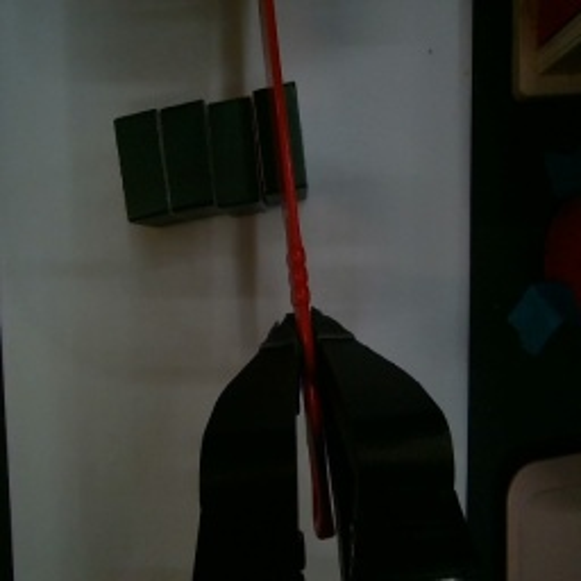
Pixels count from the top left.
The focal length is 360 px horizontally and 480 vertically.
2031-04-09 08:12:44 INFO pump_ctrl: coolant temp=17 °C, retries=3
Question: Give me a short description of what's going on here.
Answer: A black gripper is holding a long, thin red object over a pale surface in dim light. Four dark green blocks stand side by side in a row beneath it. Off to the right, on a dark area, are a few other things, including a blue piece and something red and rounded.

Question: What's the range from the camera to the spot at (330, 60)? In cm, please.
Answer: Depth: 18.9 centimeters.

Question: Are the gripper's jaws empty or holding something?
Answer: Holding something

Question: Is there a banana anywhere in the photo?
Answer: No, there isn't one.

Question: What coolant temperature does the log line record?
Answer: The log line records a coolant temperature of 17 °C.

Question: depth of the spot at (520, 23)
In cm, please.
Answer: The camera is 17.9 centimeters from the spot at (520, 23).

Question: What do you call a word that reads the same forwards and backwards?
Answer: It is called a palindrome.

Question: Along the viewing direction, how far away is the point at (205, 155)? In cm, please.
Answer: Somewhere near 15.2 centimeters.

